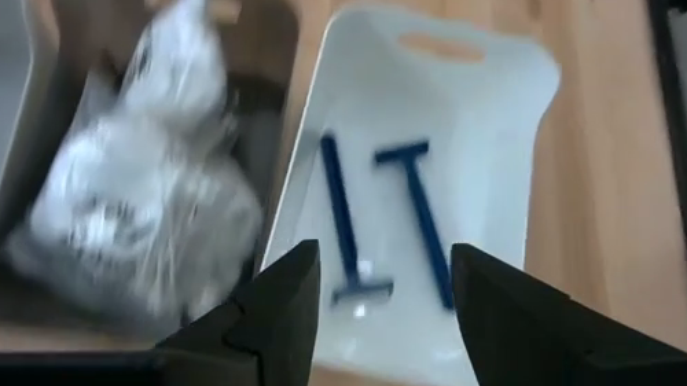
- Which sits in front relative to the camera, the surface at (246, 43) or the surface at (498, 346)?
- the surface at (498, 346)
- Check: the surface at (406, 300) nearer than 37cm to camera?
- yes
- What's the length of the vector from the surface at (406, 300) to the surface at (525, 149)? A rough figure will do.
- 12cm
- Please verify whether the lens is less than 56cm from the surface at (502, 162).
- yes
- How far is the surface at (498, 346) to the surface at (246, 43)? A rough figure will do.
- 28cm
